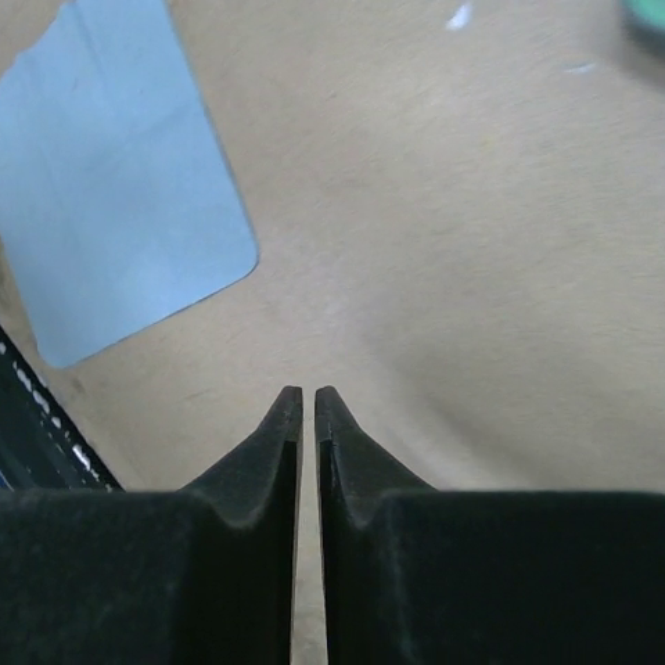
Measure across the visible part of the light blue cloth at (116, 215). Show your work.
Real span ≈ 13.5 cm
Endpoints: (47, 32), (157, 321)
Apparent span = sqrt((157 - 47)^2 + (321 - 32)^2) = 309 px
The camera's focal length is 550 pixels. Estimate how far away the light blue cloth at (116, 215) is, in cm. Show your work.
Distance from the camera = focal length * real span / apparent span = 550 * 13.5 / 309 = 24.0 cm
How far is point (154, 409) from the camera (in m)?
0.23
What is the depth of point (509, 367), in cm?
16.3
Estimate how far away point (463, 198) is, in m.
0.16
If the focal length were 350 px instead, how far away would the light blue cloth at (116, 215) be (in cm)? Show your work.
Distance from the camera = focal length * real span / apparent span = 350 * 13.5 / 309 = 15.3 cm
